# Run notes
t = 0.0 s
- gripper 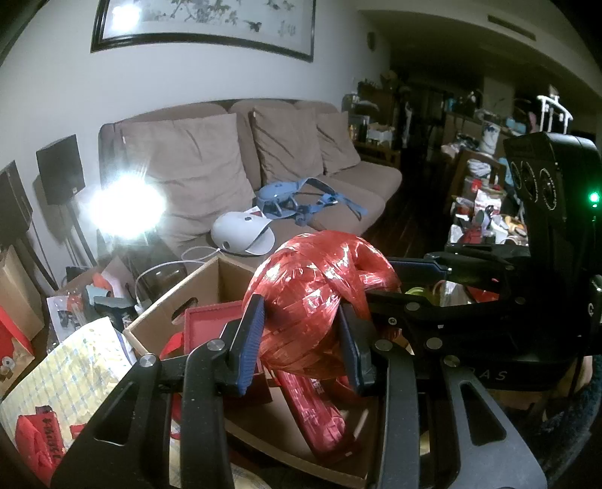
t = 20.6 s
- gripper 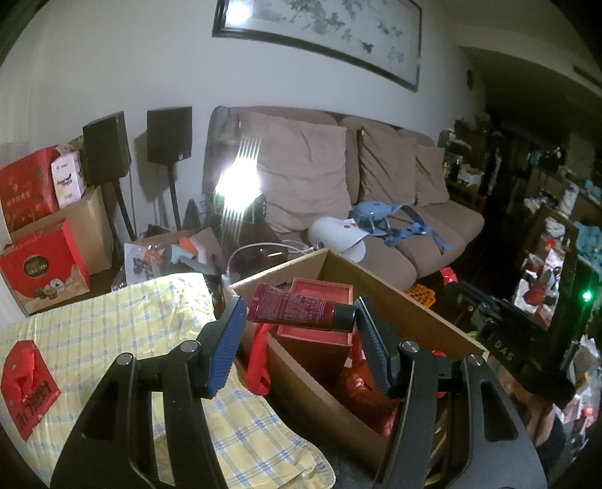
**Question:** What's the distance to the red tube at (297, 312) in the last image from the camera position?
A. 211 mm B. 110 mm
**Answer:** B. 110 mm

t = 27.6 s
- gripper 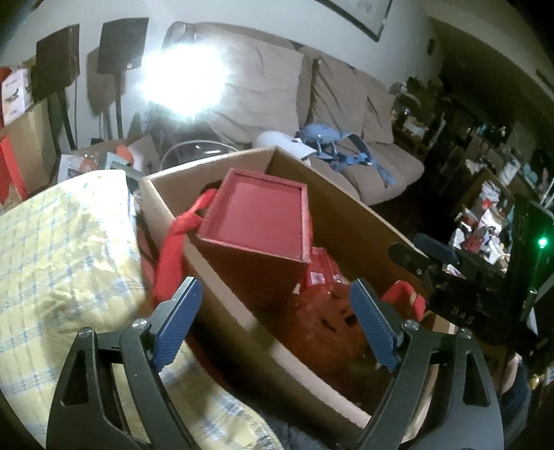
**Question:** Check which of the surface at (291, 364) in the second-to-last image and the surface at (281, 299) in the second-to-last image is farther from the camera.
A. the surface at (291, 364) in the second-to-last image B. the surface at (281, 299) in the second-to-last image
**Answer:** A. the surface at (291, 364) in the second-to-last image

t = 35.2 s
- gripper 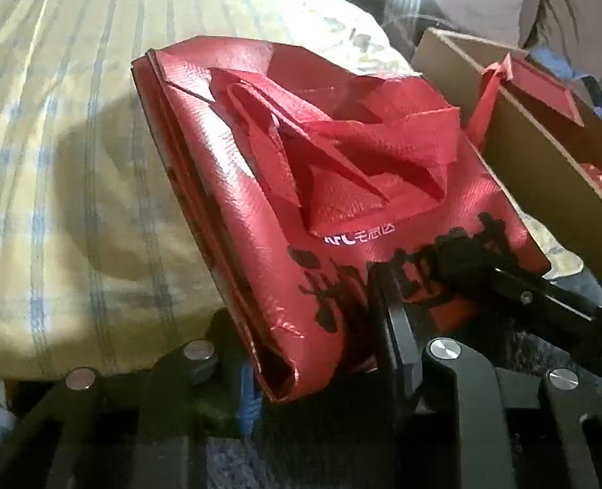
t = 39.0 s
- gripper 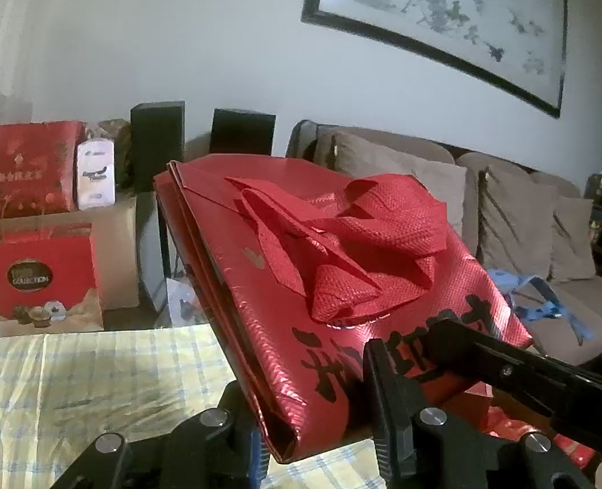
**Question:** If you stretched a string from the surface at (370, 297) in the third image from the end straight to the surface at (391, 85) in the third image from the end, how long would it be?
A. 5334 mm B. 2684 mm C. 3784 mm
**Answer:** B. 2684 mm

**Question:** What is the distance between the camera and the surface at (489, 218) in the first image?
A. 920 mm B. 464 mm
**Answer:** A. 920 mm

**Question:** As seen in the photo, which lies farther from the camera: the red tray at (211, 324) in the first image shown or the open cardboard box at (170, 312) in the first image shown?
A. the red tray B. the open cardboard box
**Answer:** B. the open cardboard box

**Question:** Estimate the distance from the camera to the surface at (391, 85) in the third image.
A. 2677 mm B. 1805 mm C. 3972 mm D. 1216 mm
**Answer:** B. 1805 mm

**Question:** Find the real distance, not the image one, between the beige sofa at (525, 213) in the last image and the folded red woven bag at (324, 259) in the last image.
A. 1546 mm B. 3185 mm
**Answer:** A. 1546 mm

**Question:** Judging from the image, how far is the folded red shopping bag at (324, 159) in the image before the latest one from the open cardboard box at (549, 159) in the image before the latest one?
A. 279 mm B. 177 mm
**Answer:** A. 279 mm

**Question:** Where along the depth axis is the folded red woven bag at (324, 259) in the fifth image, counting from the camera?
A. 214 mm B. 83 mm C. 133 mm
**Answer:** C. 133 mm

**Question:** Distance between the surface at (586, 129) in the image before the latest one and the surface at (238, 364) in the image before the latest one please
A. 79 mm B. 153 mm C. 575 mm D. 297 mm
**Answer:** C. 575 mm

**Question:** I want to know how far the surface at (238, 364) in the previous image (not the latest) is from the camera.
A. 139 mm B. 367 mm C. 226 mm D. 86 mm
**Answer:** D. 86 mm

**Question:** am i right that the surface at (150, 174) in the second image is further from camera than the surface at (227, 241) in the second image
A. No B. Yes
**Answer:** B. Yes

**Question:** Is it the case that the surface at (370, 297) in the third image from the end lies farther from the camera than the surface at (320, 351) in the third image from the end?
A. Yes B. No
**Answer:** B. No

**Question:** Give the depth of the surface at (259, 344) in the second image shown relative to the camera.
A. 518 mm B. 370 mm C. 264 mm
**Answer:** C. 264 mm

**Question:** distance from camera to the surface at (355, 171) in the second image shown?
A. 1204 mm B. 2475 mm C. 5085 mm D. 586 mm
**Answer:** A. 1204 mm

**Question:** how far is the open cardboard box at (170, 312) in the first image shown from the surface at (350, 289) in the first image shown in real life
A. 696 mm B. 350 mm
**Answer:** B. 350 mm

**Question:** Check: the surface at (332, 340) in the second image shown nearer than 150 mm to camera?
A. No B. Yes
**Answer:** A. No

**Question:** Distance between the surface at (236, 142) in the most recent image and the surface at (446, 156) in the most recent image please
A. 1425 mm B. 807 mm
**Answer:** B. 807 mm

